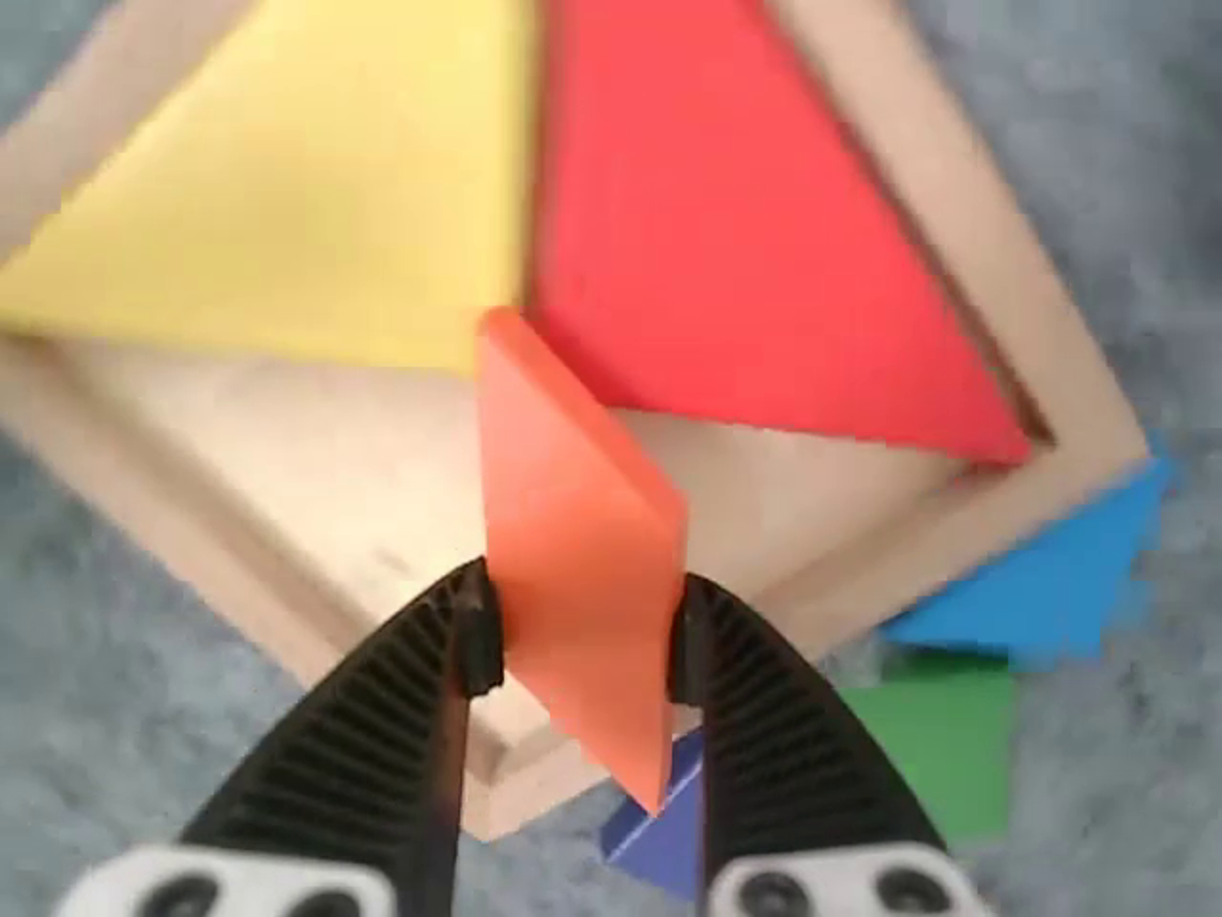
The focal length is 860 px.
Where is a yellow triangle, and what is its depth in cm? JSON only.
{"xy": [327, 191], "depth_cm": 10.5}
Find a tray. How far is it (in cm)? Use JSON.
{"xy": [984, 251], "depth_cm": 10.6}
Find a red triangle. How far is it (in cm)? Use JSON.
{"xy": [745, 251], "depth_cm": 10.7}
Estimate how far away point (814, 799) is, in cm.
7.3
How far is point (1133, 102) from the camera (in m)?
0.11
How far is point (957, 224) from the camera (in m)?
0.10
